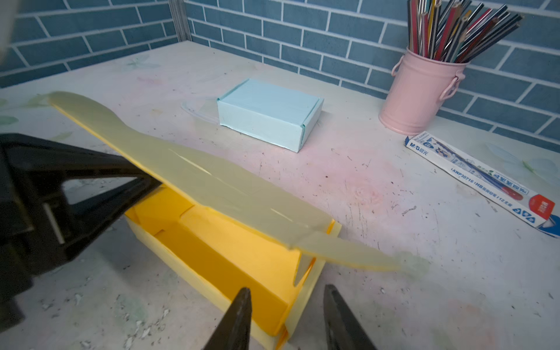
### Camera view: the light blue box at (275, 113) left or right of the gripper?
left

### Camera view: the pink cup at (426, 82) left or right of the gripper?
right

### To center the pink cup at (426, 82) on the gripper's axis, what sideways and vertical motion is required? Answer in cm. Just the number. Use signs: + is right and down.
[22.8, -8.1]

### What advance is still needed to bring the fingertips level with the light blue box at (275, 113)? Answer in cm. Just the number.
26.0

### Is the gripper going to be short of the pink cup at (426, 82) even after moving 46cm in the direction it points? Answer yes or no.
No

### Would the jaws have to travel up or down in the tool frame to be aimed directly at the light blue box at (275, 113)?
up

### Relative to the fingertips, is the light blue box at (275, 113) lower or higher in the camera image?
Higher

